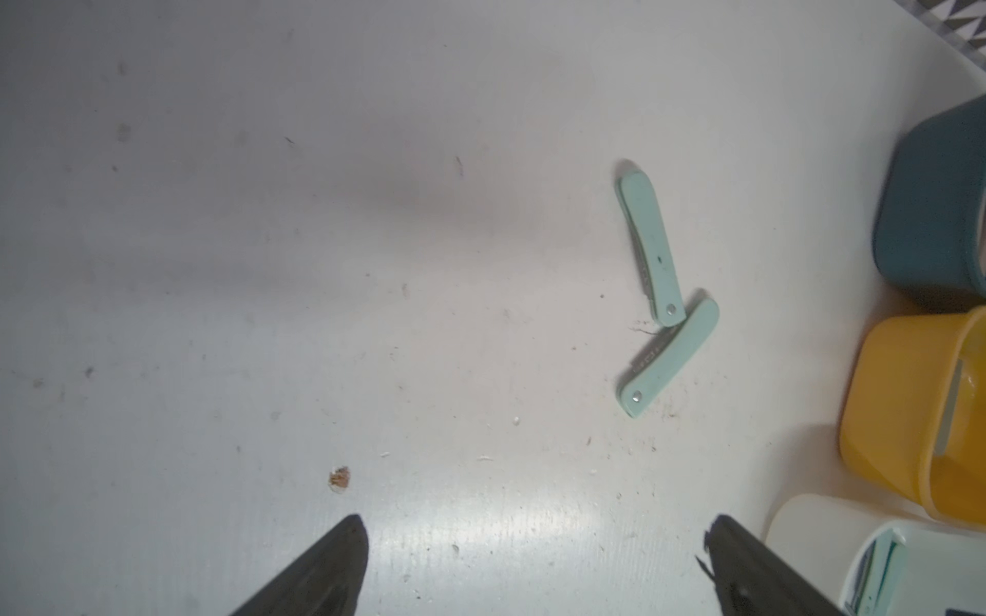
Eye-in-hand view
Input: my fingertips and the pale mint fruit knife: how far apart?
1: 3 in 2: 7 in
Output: 2: 7 in
